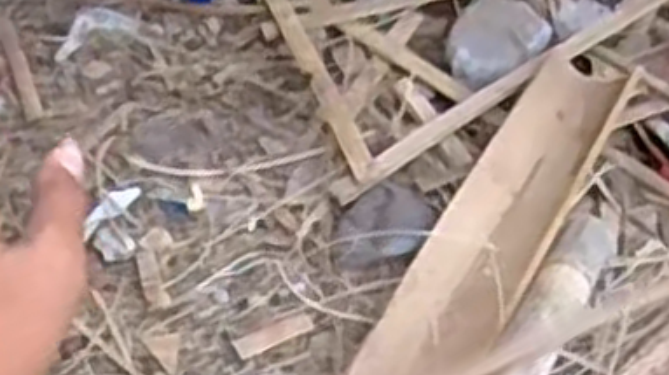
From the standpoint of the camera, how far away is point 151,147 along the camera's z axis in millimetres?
1110

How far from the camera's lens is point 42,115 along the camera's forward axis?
114.6 centimetres

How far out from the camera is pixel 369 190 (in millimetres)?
1044

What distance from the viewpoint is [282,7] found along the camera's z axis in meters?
1.209

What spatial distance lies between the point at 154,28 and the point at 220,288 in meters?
0.367

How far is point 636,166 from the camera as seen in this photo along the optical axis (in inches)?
42.44

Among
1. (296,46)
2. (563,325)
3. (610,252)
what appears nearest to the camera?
(563,325)

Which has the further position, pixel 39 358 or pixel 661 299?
pixel 661 299

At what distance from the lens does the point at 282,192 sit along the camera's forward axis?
3.489 ft

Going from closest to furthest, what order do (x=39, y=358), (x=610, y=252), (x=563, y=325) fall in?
(x=39, y=358) → (x=563, y=325) → (x=610, y=252)

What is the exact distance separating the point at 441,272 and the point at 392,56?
1.079ft

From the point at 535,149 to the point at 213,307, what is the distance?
33.0 cm

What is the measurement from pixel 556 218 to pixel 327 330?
213mm

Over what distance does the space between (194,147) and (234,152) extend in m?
0.038

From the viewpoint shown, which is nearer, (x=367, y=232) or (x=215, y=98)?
(x=367, y=232)

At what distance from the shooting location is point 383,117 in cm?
113.6

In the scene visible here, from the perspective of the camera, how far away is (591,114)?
1.114 m

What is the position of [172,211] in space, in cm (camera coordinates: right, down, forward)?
(-14.2, 2.2, 104.9)

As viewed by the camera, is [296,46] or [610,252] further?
[296,46]

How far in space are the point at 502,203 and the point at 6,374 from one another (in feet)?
2.311

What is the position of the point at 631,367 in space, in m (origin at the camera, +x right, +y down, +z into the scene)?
(0.224, 0.136, 0.895)

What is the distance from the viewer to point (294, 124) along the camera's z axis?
3.728 feet

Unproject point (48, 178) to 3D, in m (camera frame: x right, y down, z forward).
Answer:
(-0.098, -0.003, 0.414)
